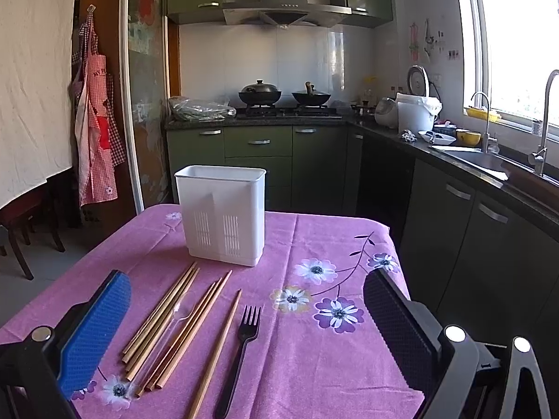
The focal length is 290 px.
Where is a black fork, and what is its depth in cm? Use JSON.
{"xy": [242, 353], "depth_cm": 30.6}
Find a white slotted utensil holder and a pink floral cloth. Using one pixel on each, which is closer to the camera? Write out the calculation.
White slotted utensil holder: pixel (222, 214), depth ≈ 45.7 cm
Pink floral cloth: pixel (316, 399), depth ≈ 23.9 cm
Comparison: 23.9 < 45.7
Closer to the camera: pink floral cloth
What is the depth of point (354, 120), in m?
1.848
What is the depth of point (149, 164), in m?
1.663
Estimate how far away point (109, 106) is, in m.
1.310
